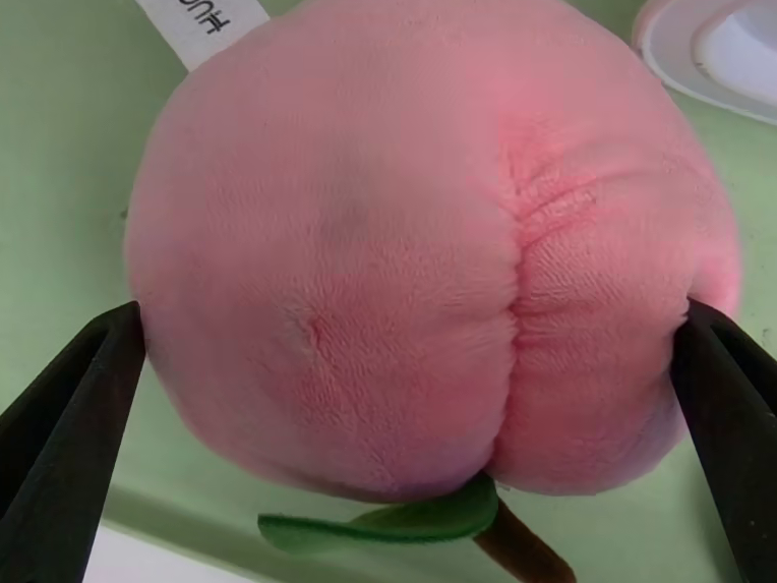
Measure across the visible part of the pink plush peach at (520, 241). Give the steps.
True span ≈ 9.9 cm
Edges: (125, 241), (737, 241)
Span in pixels = 737 - 125 = 612 px
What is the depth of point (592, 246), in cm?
9.3
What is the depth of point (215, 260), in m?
0.097
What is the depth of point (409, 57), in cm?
9.7
